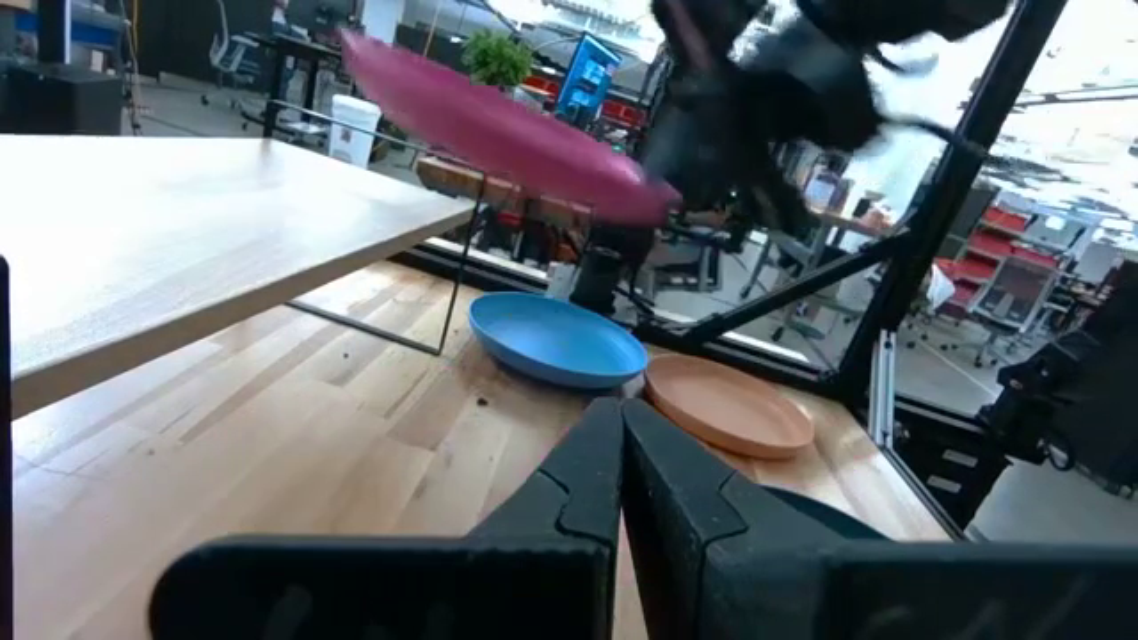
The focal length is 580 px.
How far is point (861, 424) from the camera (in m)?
0.733
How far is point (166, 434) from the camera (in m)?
0.346
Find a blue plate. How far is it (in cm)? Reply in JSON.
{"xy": [546, 338], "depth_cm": 64.9}
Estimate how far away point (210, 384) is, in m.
0.404
